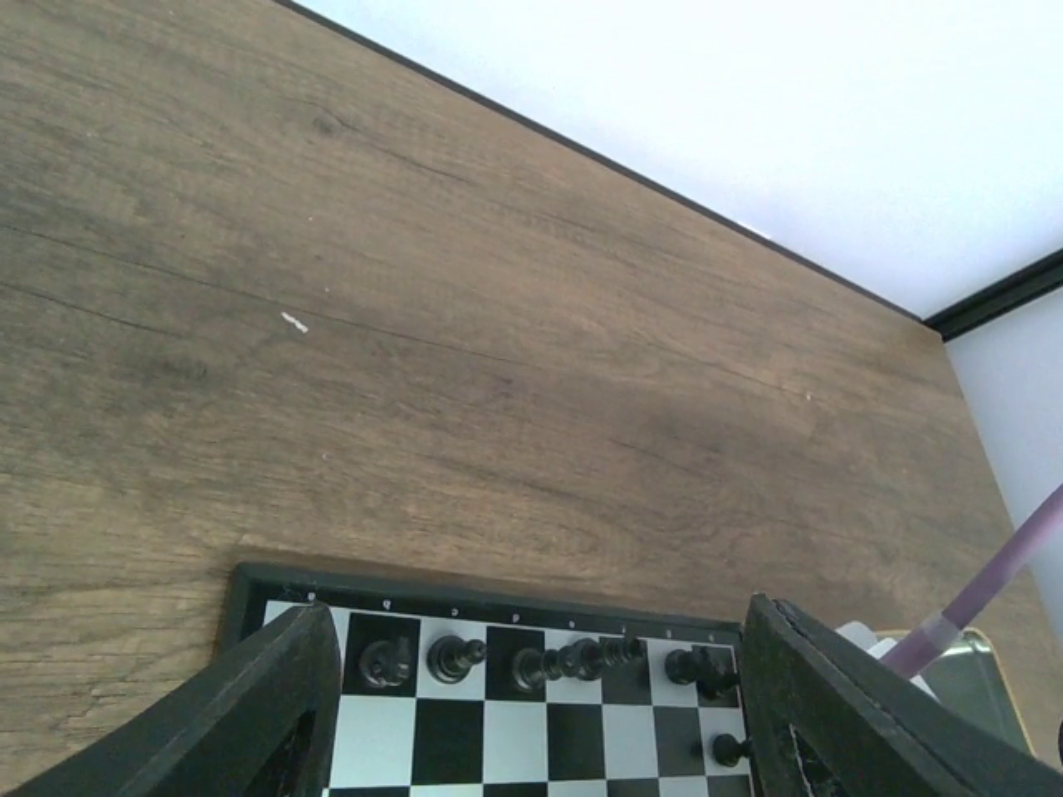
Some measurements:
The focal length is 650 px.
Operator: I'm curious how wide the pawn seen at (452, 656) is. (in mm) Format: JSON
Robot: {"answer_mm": 19}
